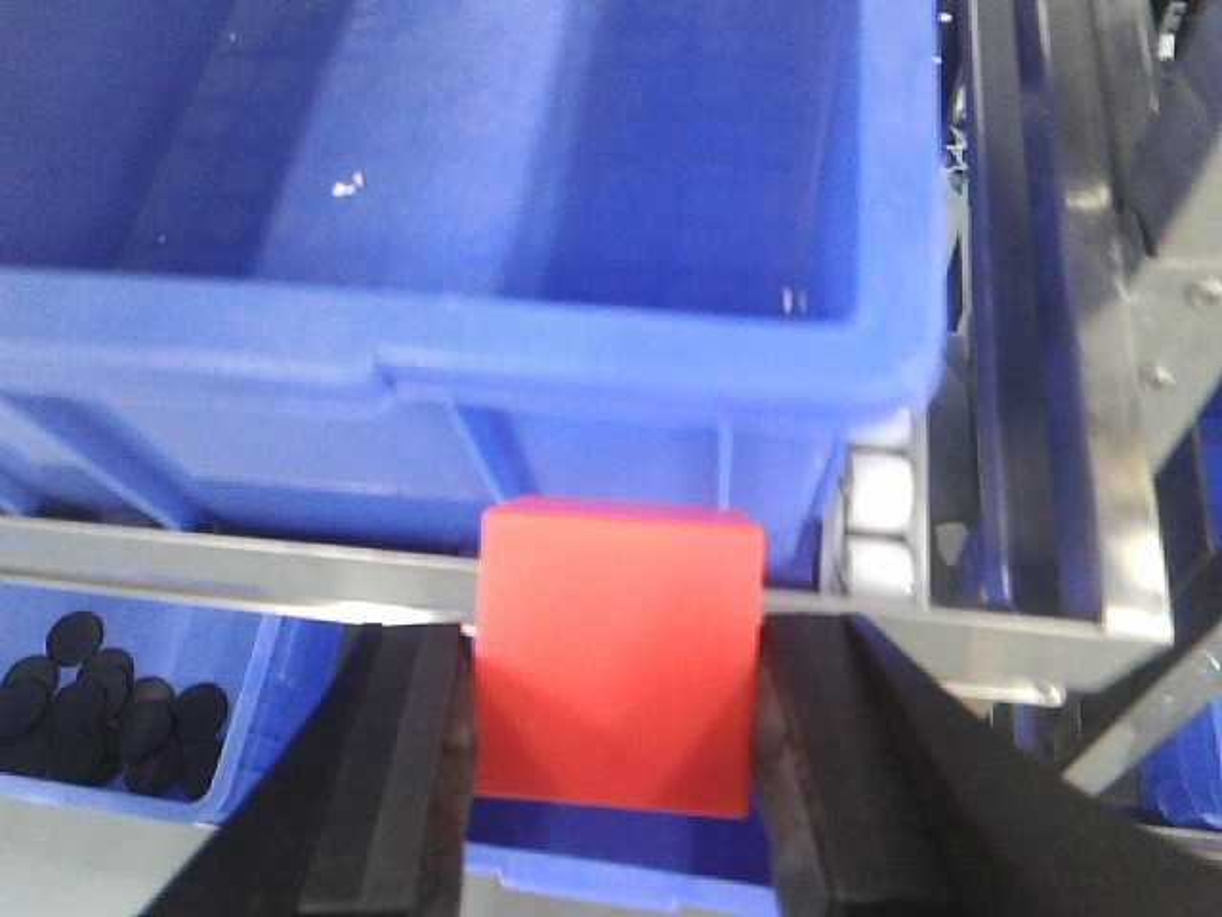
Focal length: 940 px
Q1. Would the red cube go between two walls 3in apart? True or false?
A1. true

